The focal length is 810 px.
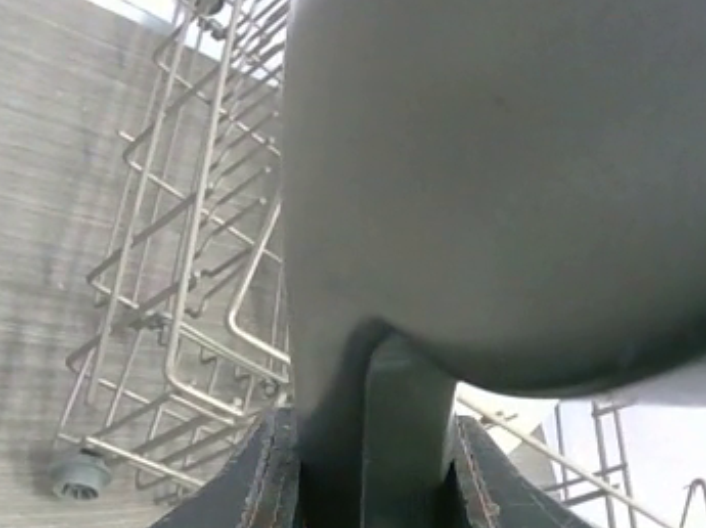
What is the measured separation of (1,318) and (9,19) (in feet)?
0.78

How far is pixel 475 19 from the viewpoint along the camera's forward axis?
0.260ft

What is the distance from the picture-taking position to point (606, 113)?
0.07 metres

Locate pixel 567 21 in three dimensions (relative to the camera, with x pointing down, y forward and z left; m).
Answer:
(-0.022, 0.073, -0.019)

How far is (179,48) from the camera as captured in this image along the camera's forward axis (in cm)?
71.7

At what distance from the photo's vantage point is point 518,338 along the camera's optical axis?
0.08m

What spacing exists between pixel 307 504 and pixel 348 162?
0.197 feet

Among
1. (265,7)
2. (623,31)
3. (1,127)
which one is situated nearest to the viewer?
(623,31)

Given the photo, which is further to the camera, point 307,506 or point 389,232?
point 307,506

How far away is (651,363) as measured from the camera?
2.92 inches

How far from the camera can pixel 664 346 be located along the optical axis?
0.07m

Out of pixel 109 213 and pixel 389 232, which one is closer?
pixel 389 232

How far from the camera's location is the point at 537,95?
0.249 ft

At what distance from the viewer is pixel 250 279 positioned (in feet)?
2.16

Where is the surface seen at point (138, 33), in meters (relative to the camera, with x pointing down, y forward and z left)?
(-0.191, 0.696, 0.178)

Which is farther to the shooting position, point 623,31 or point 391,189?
point 391,189

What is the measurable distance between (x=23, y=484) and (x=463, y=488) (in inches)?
16.43

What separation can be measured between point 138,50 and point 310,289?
633mm

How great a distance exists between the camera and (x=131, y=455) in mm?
443

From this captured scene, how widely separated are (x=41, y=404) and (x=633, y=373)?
46.7 cm

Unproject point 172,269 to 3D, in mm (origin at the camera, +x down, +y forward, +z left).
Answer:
(5, 610, 134)

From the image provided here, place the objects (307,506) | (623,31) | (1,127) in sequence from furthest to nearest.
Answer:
(1,127)
(307,506)
(623,31)

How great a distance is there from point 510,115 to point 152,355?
511 mm
